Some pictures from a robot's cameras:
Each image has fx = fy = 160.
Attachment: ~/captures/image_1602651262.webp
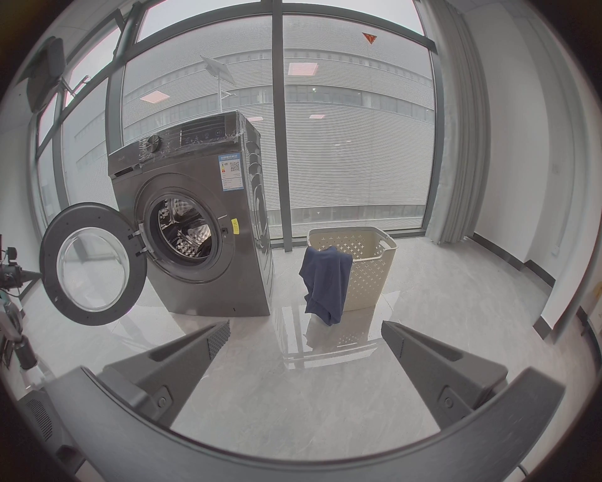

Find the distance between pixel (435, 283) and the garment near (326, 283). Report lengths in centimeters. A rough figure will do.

Straight line: 84 centimetres.

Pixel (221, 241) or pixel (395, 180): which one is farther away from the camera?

Pixel (395, 180) is the more distant one.

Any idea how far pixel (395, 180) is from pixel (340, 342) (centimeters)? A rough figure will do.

~138 centimetres

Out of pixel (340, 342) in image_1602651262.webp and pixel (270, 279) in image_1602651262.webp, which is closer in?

That would be pixel (340, 342) in image_1602651262.webp.

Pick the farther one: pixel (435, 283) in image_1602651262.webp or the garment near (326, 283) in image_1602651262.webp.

Pixel (435, 283) in image_1602651262.webp, by depth.

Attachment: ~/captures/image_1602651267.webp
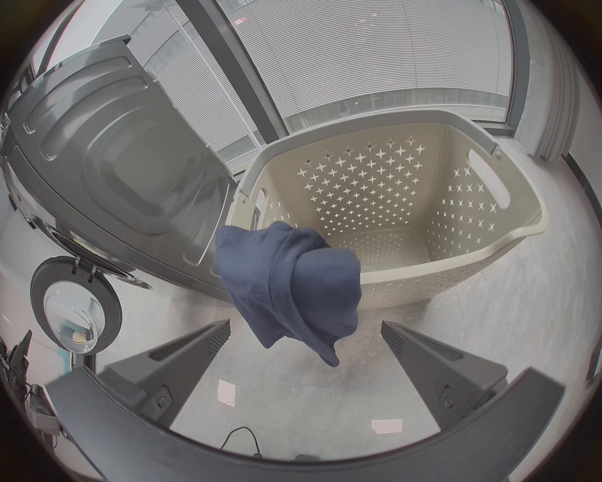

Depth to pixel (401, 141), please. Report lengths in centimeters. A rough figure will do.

That's 24 centimetres.

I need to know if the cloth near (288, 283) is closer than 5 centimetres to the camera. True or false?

False

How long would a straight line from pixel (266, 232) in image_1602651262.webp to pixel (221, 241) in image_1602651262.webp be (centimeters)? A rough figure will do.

Estimated: 30 centimetres.

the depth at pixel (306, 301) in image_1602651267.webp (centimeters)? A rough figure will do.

I'd estimate 13 centimetres.

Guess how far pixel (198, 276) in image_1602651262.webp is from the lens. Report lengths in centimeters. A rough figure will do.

That's 60 centimetres.

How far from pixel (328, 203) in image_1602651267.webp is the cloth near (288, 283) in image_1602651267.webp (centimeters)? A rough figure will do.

Around 31 centimetres, point to point.

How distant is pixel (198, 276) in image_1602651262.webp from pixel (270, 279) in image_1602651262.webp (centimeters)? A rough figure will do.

Looks like 35 centimetres.

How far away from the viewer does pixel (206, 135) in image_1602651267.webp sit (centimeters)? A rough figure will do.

That's 72 centimetres.

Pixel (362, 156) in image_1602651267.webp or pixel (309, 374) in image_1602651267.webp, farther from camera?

My answer is pixel (309, 374) in image_1602651267.webp.

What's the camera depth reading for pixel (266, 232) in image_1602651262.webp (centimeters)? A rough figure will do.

83 centimetres or so.

